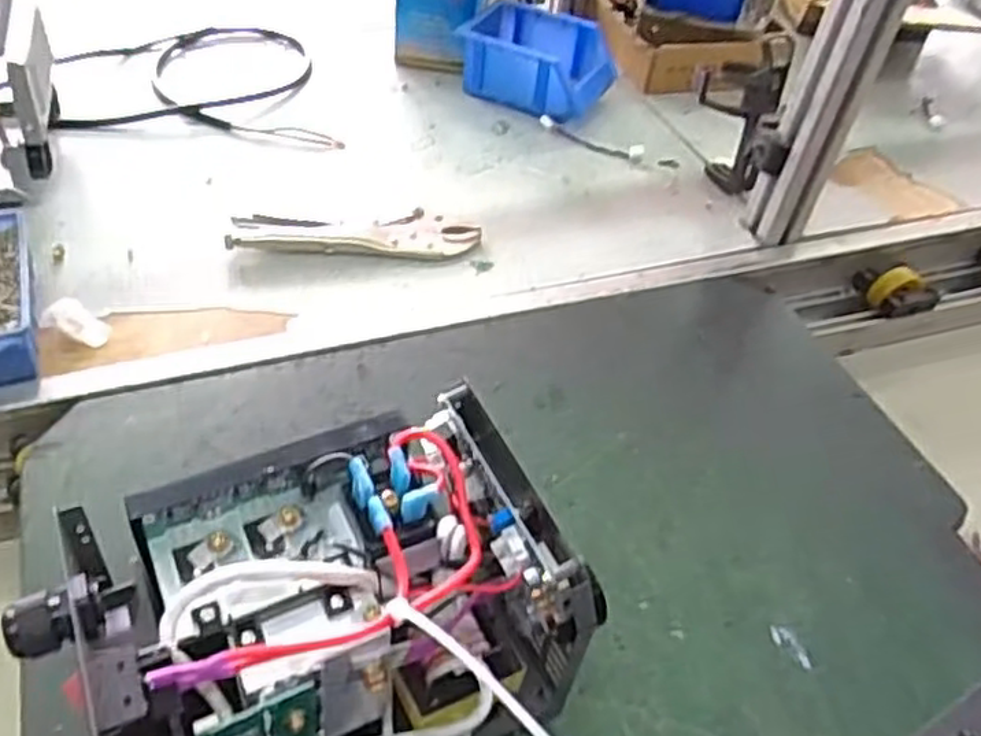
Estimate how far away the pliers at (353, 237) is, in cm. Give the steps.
Edge pixels: (230, 222), (482, 239)
Physical size parallel to the image plane ≈ 21.9 cm
Apparent size = √((482 - 230)² + (239 - 222)²) = 253 px
Focal length ≈ 850 px
Distance = focal length · physical size / apparent size = 850 · 21.9 / 253 = 73.6 cm
